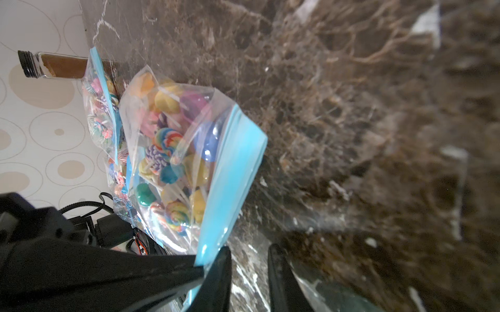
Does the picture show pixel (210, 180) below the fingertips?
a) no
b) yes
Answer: a)
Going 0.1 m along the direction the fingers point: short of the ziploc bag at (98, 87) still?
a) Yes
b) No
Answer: a)
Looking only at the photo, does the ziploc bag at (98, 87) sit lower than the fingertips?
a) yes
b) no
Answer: b)
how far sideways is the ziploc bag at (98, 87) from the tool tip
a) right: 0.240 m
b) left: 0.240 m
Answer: b)
